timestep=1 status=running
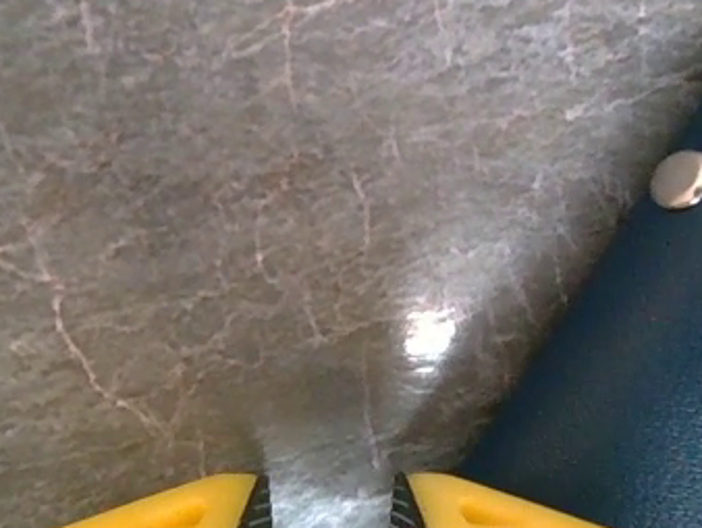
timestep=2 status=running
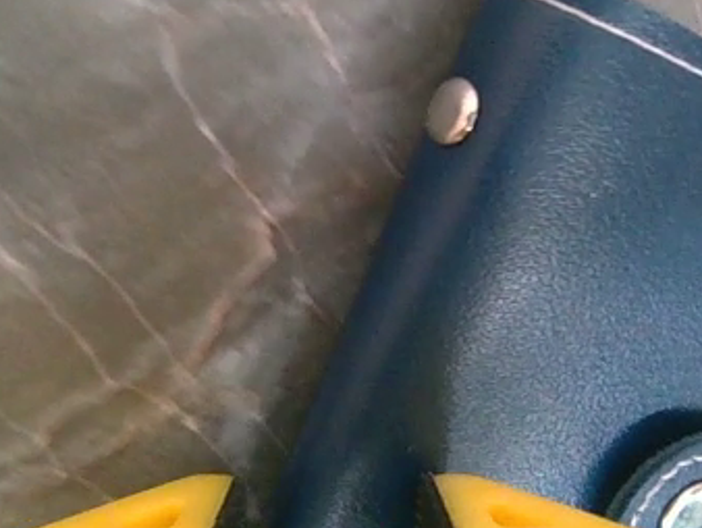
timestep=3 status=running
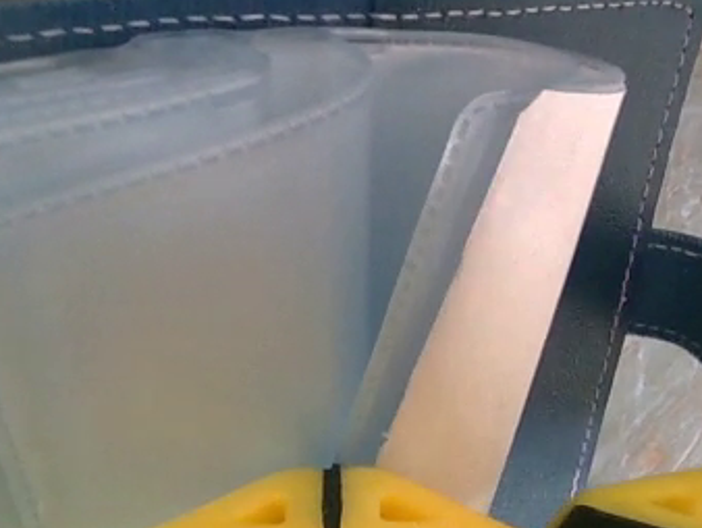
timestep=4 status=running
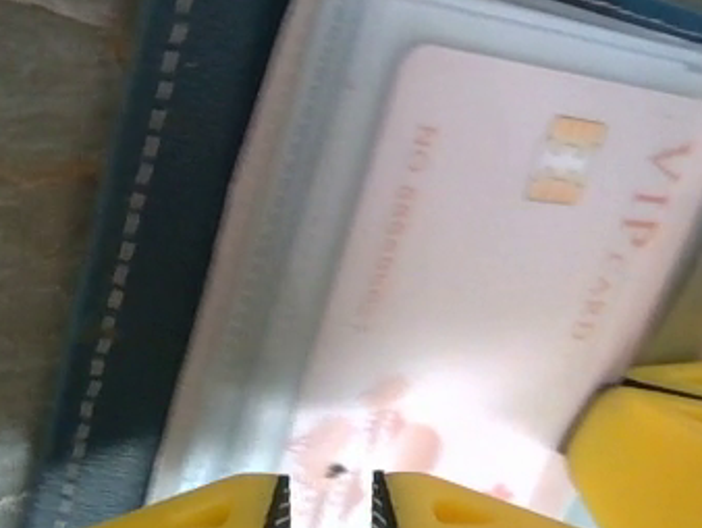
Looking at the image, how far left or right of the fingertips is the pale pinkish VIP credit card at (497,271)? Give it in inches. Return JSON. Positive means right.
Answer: {"right_in": 0.8}
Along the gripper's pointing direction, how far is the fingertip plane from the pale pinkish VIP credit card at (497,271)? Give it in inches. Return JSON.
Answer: {"answer_in": 0.9}
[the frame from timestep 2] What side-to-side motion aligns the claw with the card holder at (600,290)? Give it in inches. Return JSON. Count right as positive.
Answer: {"right_in": 1.1}
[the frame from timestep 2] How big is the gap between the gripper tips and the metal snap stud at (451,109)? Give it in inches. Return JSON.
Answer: {"answer_in": 1.9}
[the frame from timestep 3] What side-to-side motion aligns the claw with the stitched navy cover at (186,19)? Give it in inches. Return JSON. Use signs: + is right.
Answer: {"right_in": -0.6}
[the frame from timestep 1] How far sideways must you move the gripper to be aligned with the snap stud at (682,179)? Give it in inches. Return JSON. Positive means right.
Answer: {"right_in": 1.5}
